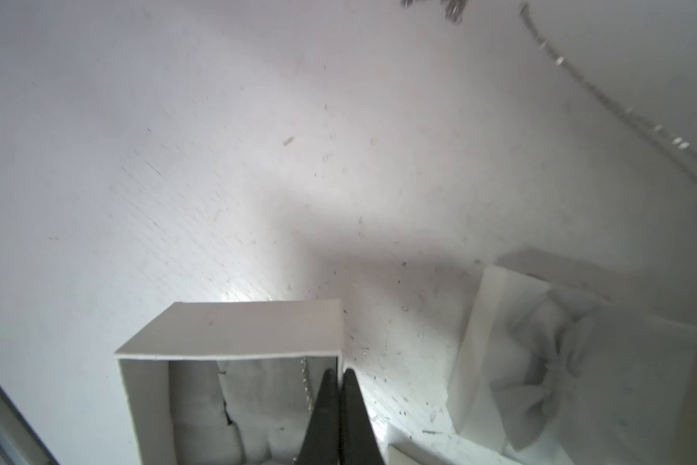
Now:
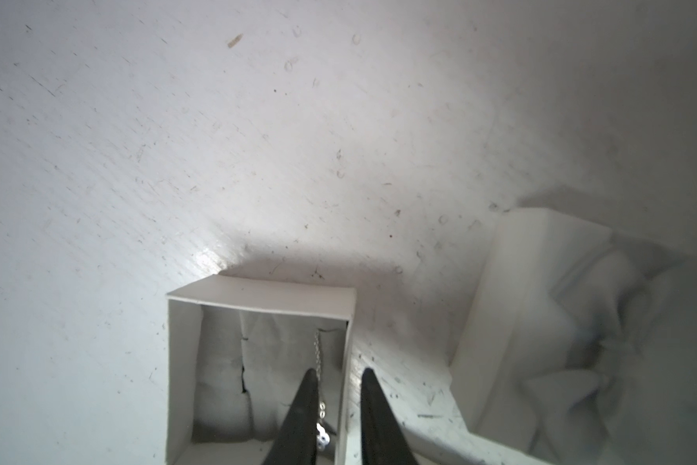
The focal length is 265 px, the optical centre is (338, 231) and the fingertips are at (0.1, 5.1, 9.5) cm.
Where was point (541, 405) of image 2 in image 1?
[504, 409]
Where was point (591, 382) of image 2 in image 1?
[538, 394]
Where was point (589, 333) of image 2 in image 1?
[538, 359]
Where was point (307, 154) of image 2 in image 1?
[336, 219]
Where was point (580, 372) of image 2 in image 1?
[532, 387]
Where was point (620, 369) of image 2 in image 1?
[558, 384]
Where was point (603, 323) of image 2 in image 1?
[546, 352]
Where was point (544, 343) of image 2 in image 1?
[507, 365]
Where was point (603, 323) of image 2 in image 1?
[546, 351]
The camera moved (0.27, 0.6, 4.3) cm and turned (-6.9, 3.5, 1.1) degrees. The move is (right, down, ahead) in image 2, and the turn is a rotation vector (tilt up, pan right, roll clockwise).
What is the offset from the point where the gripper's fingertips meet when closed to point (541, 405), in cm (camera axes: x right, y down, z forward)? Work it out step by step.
In image 1: (504, 409)
Lens distortion: small
With the camera's turn undone = (504, 409) rotated by (6.9, -3.5, -1.1) degrees = (475, 358)
Parallax in x = 475 − 541 = -66 px
Pixels from centre = 475 − 338 = 137 px
Depth = (focal length × move right − pixels from centre × move ahead) ÷ parallax = (265 × 0.27 − 137 × 4.3) ÷ (-66) = (71.55 − 589.1) ÷ (-66) = -517.55 ÷ (-66) = 7.8 cm
Right of the camera ≈ 6.0 cm
Down from the camera ≈ 4.8 cm
Offset = (right, down, depth) − fingertips = (6.0, 4.8, 7.8) − (0.1, 5.1, 9.5) = (5.9, -0.3, -1.7) cm
Would closing now pinch that exact spot? no
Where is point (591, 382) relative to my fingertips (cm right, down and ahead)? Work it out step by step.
In image 1: (538, 394)
Lens distortion: small
With the camera's turn undone = (538, 394) rotated by (6.9, -3.5, -1.1) degrees = (505, 344)
Parallax in x = 505 − 591 = -86 px
Pixels from centre = 505 − 338 = 167 px
Depth = (focal length × move right − pixels from centre × move ahead) ÷ parallax = (265 × 0.27 − 167 × 4.3) ÷ (-86) = (71.55 − 718.1) ÷ (-86) = -646.55 ÷ (-86) = 7.5 cm
Right of the camera ≈ 7.2 cm
Down from the camera ≈ 4.0 cm
Offset = (right, down, depth) − fingertips = (7.2, 4.0, 7.5) − (0.1, 5.1, 9.5) = (7.1, -1.1, -2.0) cm
Would closing now pinch that exact spot? no
